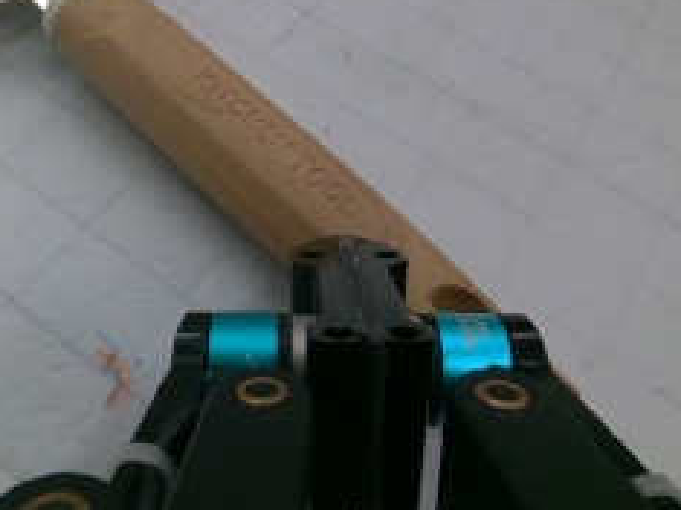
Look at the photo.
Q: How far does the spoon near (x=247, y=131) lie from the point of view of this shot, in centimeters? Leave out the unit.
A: 11.2
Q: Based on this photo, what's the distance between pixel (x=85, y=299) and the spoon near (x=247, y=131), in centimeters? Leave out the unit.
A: 4.3
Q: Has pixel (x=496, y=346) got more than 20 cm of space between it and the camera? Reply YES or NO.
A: NO
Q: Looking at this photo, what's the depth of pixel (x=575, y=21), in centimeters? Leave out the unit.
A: 17.4
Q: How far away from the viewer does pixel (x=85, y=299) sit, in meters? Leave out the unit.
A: 0.111
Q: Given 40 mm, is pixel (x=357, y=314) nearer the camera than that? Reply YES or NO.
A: NO
